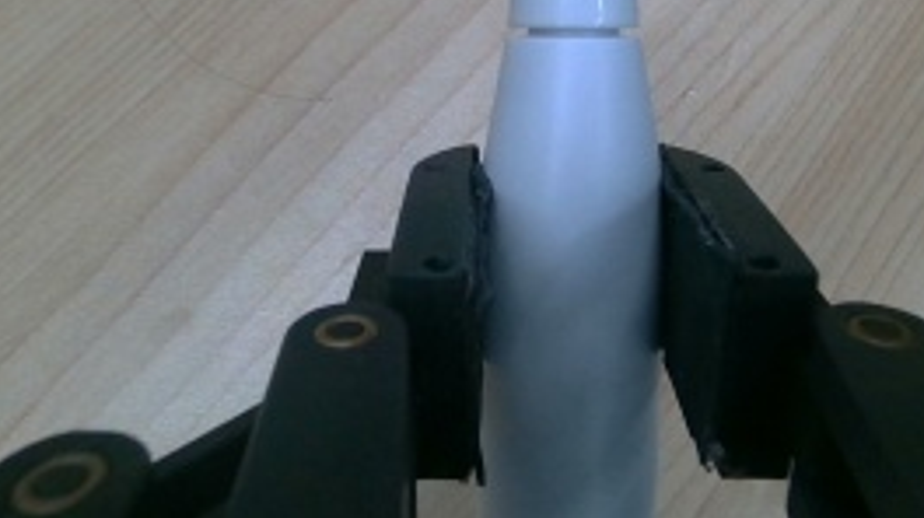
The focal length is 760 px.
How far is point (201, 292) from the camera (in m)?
0.156
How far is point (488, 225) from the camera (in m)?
0.097
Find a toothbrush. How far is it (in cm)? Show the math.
Pixel: (572, 141)
Edges: (487, 166), (655, 169)
Size in the image = sqrt((655 - 487)^2 + (169 - 166)^2) = 168 px
Actual size ≈ 2.1 cm
Distance = focal length * actual size / size in the image = 760 * 2.1 / 168 = 9.5 cm
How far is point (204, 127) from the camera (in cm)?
16.1
